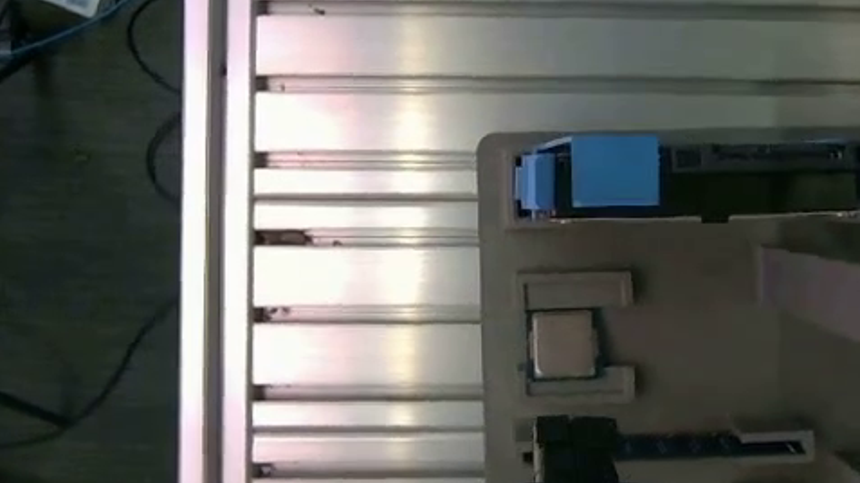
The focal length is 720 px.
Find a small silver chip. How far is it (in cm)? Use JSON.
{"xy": [563, 346], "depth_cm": 35.4}
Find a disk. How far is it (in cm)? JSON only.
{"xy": [713, 168], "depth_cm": 21.9}
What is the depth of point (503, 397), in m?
0.360
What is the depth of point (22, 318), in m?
1.174
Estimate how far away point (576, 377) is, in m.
0.354
